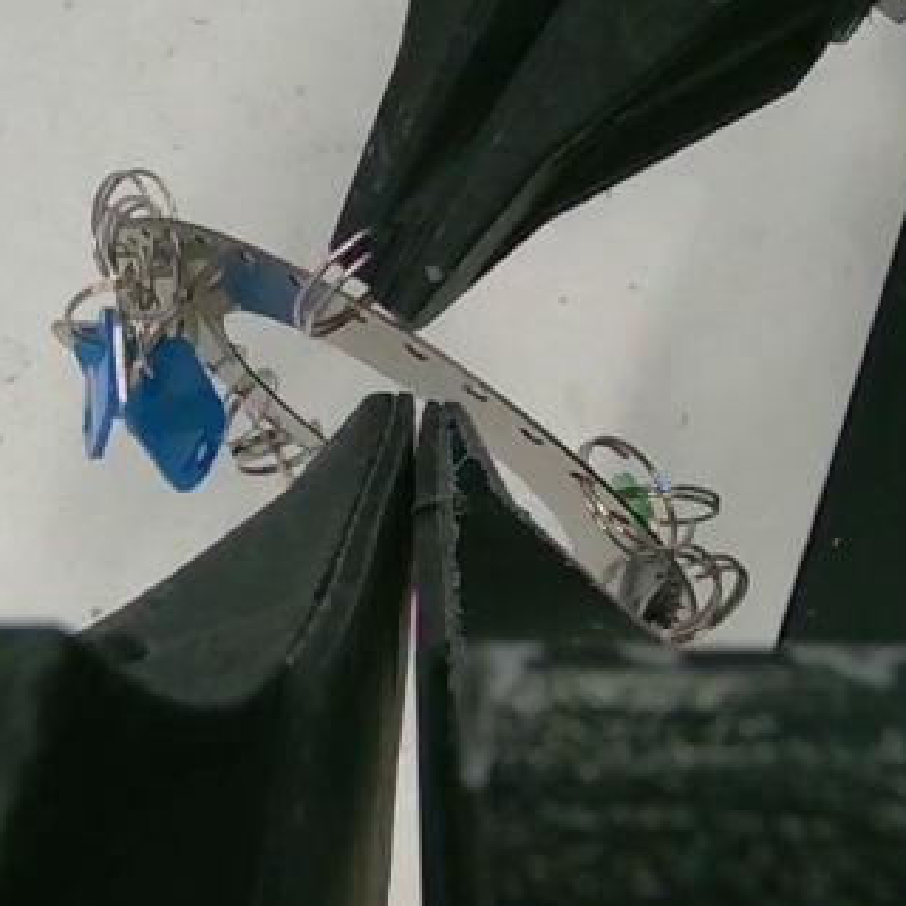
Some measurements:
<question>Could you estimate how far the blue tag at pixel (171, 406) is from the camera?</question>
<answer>0.237 m</answer>
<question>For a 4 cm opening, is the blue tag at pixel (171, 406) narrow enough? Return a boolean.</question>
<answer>True</answer>
